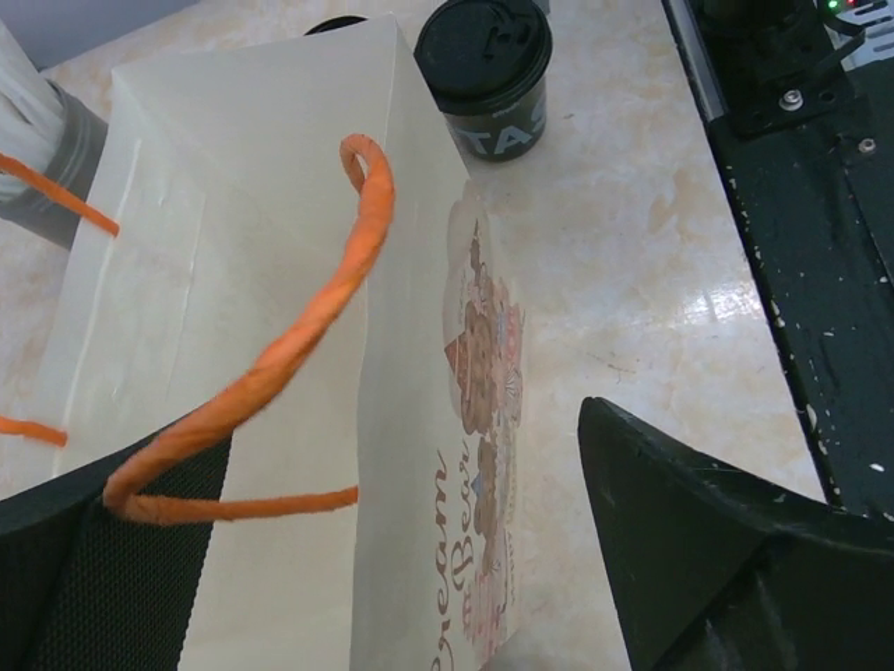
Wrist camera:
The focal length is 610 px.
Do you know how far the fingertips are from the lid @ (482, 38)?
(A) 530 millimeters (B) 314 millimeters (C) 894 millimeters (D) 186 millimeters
(B)
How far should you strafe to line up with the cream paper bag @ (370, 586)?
8 millimeters to the left
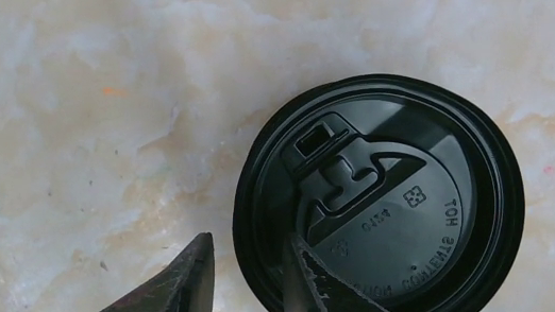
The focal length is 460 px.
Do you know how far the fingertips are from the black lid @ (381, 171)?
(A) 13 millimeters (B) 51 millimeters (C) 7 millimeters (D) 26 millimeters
(B)
